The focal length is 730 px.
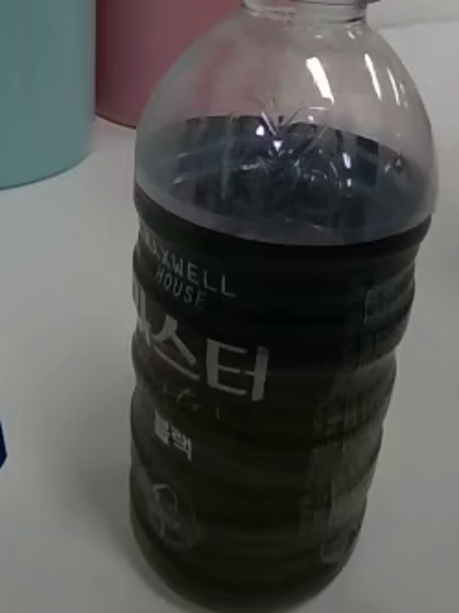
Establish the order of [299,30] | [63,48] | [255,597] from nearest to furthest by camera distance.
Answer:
[299,30], [255,597], [63,48]

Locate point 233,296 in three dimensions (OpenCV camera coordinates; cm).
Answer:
(0.1, -0.2, 14.8)

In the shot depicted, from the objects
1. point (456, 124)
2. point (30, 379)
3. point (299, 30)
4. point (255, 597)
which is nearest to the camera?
point (299, 30)

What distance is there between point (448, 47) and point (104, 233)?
55.4 cm

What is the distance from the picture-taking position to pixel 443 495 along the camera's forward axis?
24.7 centimetres

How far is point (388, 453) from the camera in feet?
0.858

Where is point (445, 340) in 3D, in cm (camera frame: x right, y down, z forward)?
(9.5, 1.5, 31.7)

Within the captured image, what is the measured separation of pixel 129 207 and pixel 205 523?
240mm

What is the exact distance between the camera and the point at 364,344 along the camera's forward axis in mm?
159

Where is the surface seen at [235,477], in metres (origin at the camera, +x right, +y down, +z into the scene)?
(0.002, 0.040, 0.177)

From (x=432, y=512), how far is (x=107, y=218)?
225 millimetres

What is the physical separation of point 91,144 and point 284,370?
0.336 m

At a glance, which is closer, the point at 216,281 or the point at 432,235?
the point at 216,281

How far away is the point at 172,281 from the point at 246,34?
5.4 cm

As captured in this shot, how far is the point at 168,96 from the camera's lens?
15.1cm

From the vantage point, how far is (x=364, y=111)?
13.7 cm

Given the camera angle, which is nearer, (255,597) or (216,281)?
(216,281)

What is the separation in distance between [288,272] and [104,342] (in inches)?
6.71

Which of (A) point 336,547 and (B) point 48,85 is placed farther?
(B) point 48,85

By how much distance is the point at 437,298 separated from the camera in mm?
344

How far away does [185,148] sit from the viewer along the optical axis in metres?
0.143

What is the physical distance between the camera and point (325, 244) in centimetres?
14.0

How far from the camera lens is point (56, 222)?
38.0 centimetres
